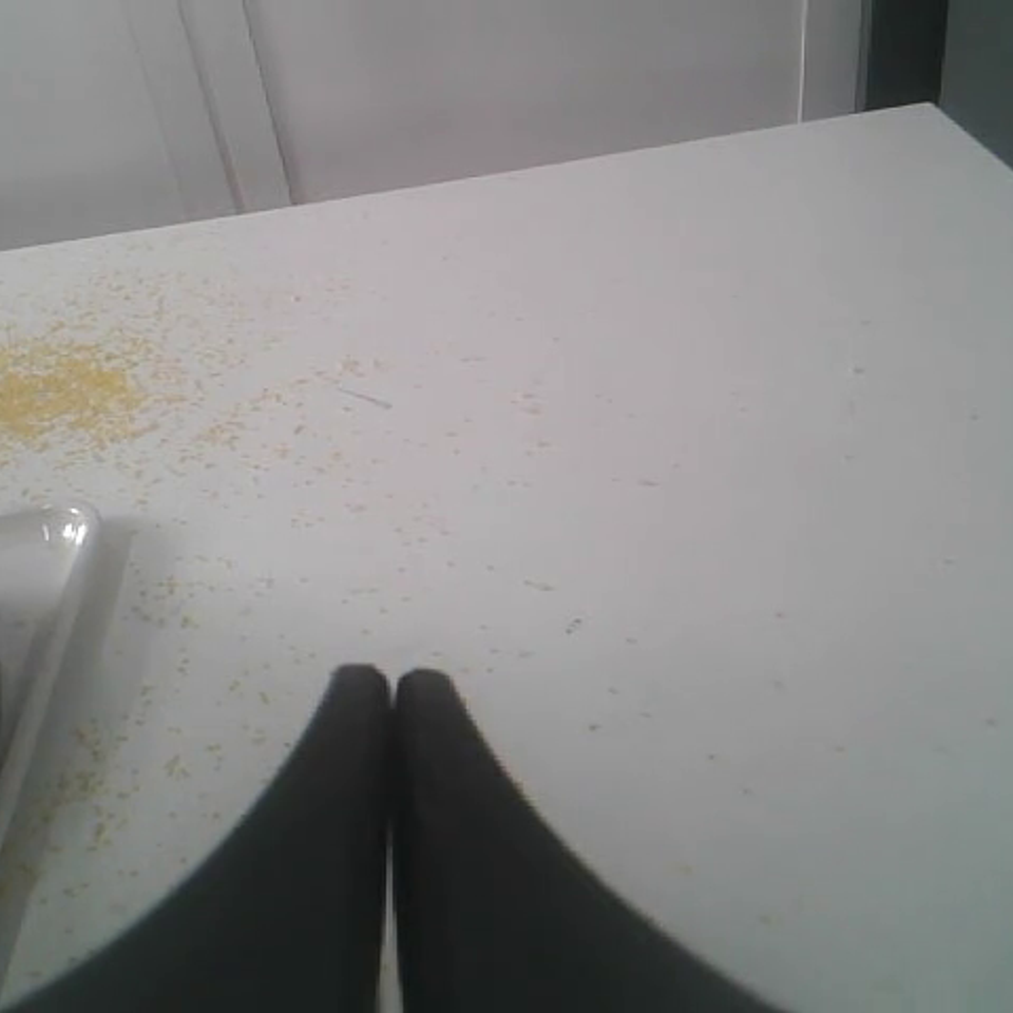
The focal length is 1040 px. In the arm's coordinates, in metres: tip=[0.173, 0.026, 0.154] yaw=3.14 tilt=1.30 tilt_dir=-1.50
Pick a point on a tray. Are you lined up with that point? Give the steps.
Tray: at (55, 566)
Spot straight below the gripper: below the image
Offset right in the image: about -0.174 m
Offset up in the image: about 0.244 m
Image right, in the arm's axes = (cos(yaw), sin(yaw)) = (cos(3.14), sin(3.14)) = (-1.000, 0.002)
Image up, in the arm's axes = (-sin(yaw), cos(yaw)) = (-0.002, -1.000)
Move = offset right * image right + offset up * image up = -0.174 * (-1.000, 0.002) + 0.244 * (-0.002, -1.000) = (0.174, -0.244) m
Target = tip + move = (0.173, 0.026) + (0.174, -0.244) = (0.347, -0.218) m
Distance to move = sqrt(0.174^2 + (-0.244)^2) = 0.300 m
Lined up (within 0.02 m)? 0.300 >= 0.02, so no
